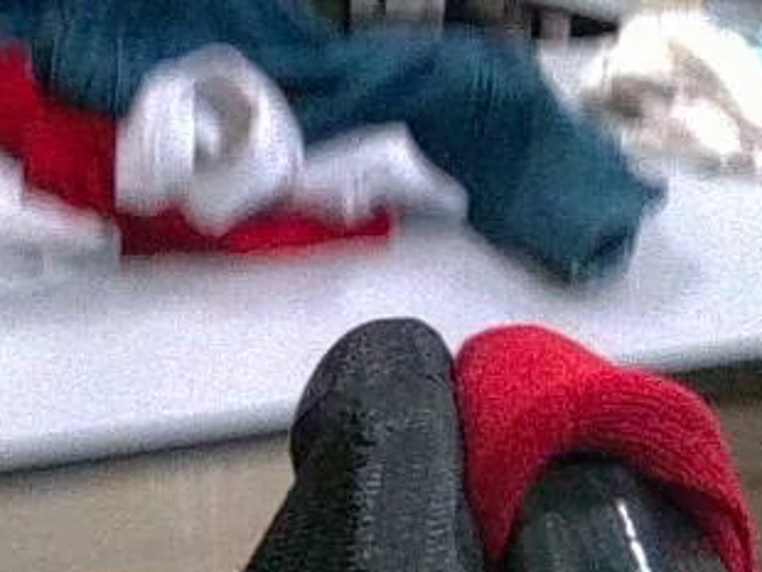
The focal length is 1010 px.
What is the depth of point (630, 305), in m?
0.478
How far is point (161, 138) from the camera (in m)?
0.466
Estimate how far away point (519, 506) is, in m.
0.066
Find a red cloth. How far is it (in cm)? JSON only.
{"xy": [544, 398], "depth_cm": 6.9}
